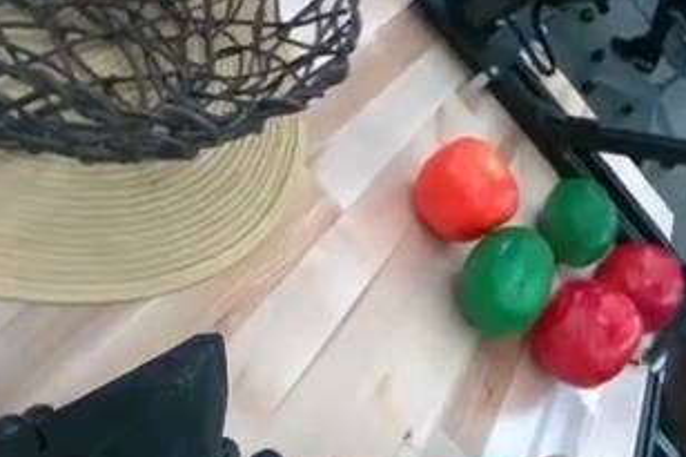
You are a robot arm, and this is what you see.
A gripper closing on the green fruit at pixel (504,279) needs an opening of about 6.5 centimeters.
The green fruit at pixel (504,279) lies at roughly 50.7 centimeters from the camera.
